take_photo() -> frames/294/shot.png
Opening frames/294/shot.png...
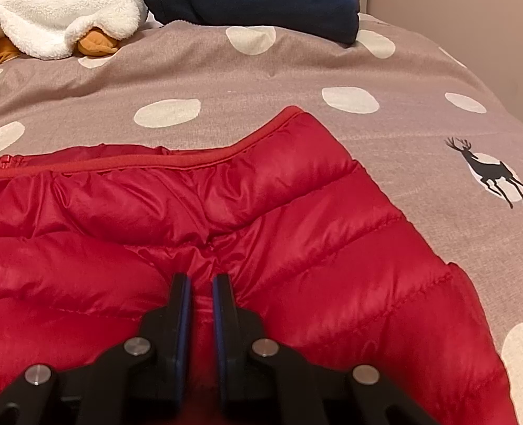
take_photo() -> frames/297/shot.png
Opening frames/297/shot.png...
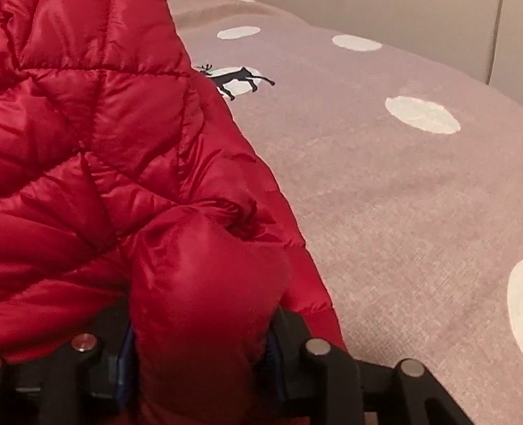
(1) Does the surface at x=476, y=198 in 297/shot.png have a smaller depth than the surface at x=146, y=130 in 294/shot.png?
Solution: yep
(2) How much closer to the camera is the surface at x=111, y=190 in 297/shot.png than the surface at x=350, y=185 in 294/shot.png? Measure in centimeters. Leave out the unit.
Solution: 4.1
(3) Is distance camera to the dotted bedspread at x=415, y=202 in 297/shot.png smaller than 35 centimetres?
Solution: yep
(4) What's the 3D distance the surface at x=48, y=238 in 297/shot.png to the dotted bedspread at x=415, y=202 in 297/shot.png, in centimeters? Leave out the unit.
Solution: 18.5
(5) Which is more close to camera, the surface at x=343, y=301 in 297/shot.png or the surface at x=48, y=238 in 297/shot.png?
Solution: surface at x=48, y=238 in 297/shot.png
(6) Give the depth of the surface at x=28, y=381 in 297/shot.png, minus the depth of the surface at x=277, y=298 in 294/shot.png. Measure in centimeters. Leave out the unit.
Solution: -5.7
